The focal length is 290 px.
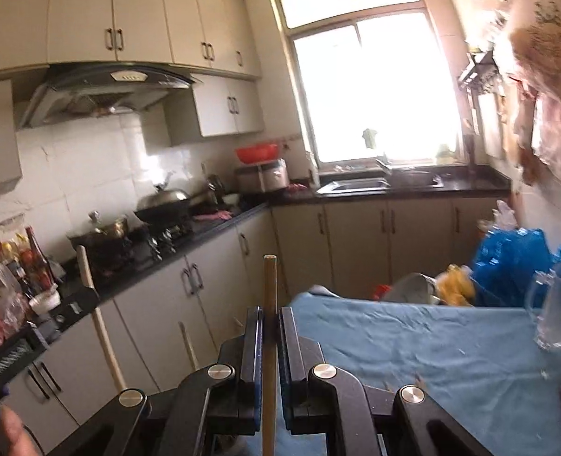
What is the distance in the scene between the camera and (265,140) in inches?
88.67

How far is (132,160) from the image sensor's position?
1.493 m

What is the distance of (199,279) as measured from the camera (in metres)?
1.248

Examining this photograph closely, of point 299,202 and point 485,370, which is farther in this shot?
point 299,202

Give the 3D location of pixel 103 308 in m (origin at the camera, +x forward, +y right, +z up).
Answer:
(0.814, -0.605, -0.273)

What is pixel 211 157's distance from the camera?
2096 millimetres

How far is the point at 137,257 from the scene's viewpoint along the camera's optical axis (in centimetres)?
111.9

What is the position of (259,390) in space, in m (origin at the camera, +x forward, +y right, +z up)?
(0.072, -0.006, -0.047)

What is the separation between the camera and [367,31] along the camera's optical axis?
65.86 inches

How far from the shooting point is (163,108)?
1674 millimetres

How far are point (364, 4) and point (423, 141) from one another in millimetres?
1148

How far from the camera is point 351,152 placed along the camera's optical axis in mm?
2074

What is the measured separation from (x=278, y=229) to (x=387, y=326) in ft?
4.310

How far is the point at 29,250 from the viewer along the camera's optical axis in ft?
2.514

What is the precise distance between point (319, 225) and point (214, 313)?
0.786m

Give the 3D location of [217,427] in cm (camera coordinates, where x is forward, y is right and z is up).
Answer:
(6.3, -1.7, -5.5)

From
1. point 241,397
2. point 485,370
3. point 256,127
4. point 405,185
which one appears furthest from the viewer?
point 256,127

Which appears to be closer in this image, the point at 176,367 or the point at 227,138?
the point at 176,367

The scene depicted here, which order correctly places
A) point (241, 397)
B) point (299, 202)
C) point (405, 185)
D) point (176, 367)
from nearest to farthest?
point (241, 397)
point (176, 367)
point (405, 185)
point (299, 202)

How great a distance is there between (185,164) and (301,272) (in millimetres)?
1090

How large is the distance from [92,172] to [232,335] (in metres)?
1.172

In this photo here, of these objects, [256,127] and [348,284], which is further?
[256,127]

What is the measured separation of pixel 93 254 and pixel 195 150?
3.806ft
